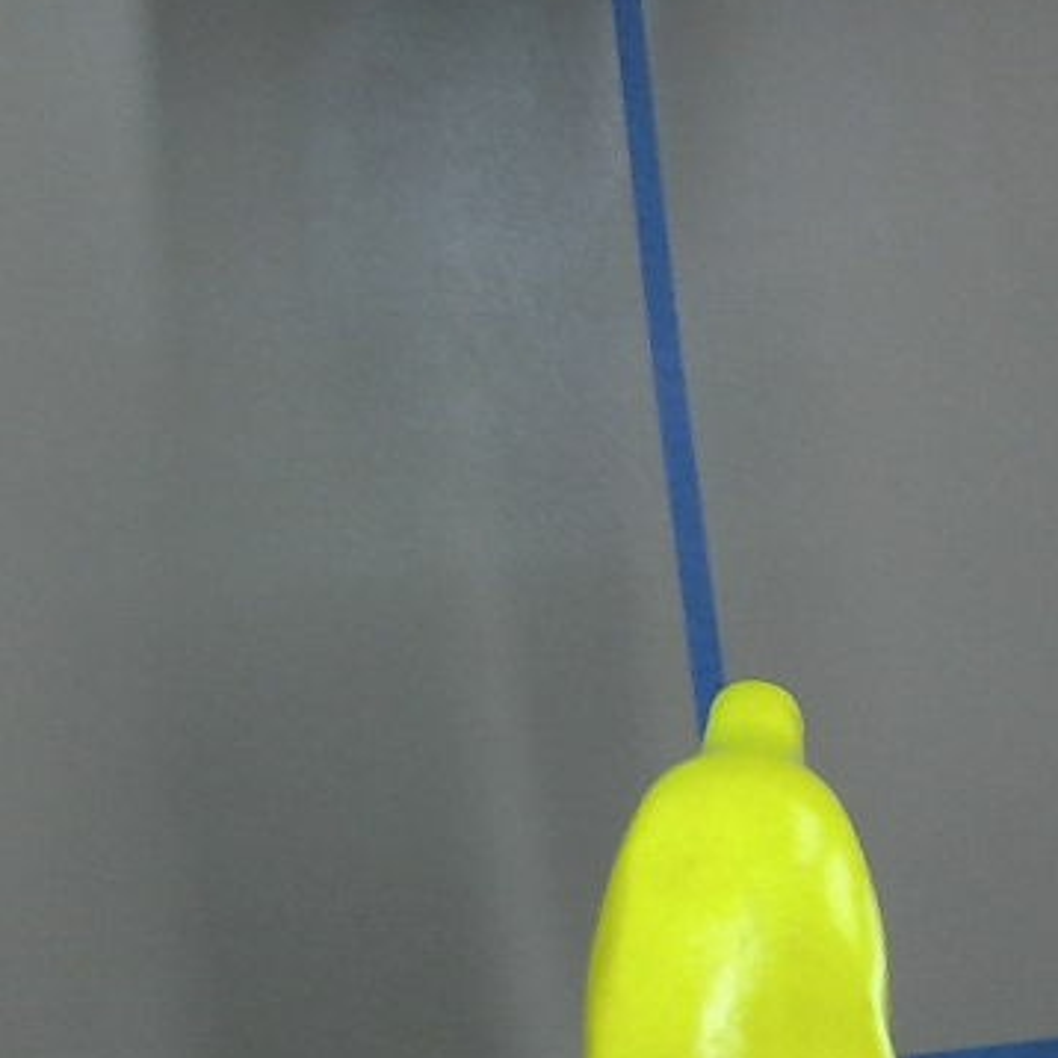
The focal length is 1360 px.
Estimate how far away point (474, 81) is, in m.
0.478
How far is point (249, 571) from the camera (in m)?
0.437
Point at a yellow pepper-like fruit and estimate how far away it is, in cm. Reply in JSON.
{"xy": [740, 1050], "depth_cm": 13.6}
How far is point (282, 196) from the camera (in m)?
0.469
